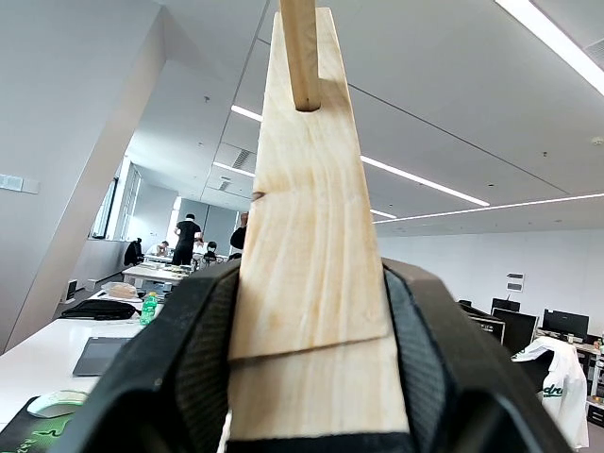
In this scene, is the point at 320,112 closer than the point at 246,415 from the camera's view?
No

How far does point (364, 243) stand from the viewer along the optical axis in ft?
0.279

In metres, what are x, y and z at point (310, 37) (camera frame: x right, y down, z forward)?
(0.001, -0.074, 0.102)

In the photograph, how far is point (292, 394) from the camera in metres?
0.067

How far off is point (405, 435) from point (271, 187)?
7.9 centimetres

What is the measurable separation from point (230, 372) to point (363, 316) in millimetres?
36

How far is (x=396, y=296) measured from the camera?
7.3 cm

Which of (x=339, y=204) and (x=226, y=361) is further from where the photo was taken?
(x=339, y=204)

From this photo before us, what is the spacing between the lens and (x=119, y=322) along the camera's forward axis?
4.303ft

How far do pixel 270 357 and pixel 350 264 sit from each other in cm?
3.3

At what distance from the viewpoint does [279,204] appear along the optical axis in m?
0.094

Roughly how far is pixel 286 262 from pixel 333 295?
1.7 centimetres

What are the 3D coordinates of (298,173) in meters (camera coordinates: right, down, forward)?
(-0.003, -0.026, 0.101)

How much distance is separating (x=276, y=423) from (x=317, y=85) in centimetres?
11.5

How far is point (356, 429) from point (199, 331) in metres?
0.041

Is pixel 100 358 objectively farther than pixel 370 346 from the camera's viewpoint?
Yes

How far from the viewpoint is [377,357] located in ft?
0.229

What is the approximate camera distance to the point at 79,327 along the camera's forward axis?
115.3 centimetres

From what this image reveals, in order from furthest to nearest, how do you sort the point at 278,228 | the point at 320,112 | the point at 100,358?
the point at 100,358 > the point at 320,112 > the point at 278,228

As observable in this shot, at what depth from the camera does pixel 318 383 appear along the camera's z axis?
0.223 feet

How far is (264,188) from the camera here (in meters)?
0.099

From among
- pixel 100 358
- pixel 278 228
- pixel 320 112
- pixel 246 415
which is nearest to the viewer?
pixel 246 415

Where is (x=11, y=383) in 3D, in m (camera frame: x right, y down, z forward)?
(-0.728, 0.334, 0.685)
